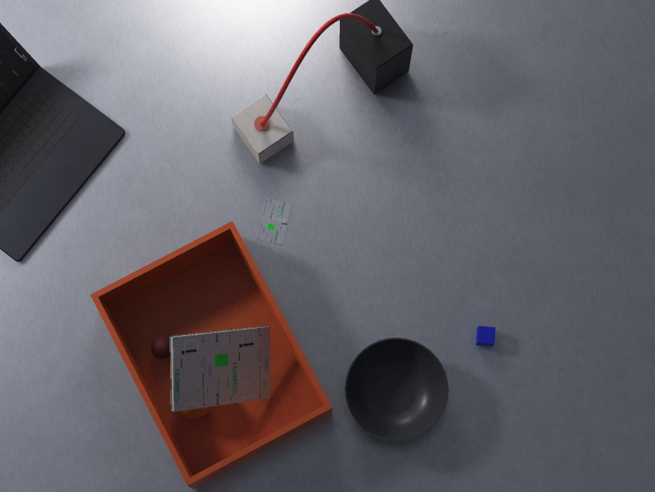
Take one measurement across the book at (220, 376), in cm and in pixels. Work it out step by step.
Real span ≈ 14.0 cm
Endpoints: (216, 332), (224, 404)
Span in pixels = √((224 − 216)² + (404 − 332)²) = 72 px
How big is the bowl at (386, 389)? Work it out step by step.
Real span ≈ 19.5 cm
Endpoints: (345, 389), (448, 389)
Span in pixels = 448 − 345 = 103 px
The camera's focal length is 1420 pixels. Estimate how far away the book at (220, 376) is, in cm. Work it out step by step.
Depth = focal length × real span / span in pixels = 1420 × 14.0 / 72 = 276.1 cm
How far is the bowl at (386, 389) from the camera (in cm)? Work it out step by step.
Depth = focal length × real span / span in pixels = 1420 × 19.5 / 103 = 268.8 cm
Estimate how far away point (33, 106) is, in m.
2.846
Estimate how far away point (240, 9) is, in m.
2.903
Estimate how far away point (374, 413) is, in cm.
271.7
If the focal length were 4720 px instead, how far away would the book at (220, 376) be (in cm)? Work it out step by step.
Depth = focal length × real span / span in pixels = 4720 × 14.0 / 72 = 917.8 cm
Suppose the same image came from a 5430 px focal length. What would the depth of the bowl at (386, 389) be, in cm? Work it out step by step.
Depth = focal length × real span / span in pixels = 5430 × 19.5 / 103 = 1028.0 cm
